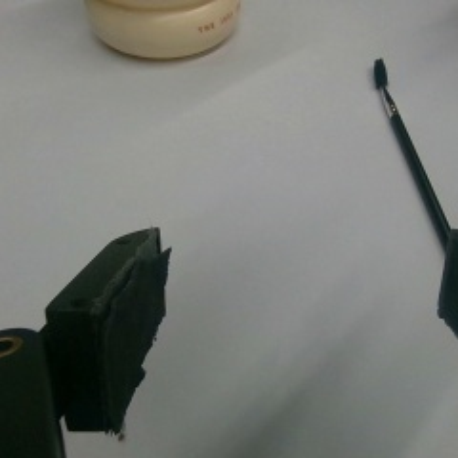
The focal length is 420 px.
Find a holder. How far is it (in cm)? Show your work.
Position in the image: (163, 25)
Opposite edges: (94, 30), (233, 30)
Span in the image = 233 − 94 = 139 px
Physical span ≈ 8.9 cm
Distance = focal length × physical span ÷ span in the image = 420 × 8.9 ÷ 139 = 26.9 cm
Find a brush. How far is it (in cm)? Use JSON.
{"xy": [411, 151], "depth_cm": 23.2}
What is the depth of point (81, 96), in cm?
24.7
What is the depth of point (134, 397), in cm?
14.7
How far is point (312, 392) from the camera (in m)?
0.153
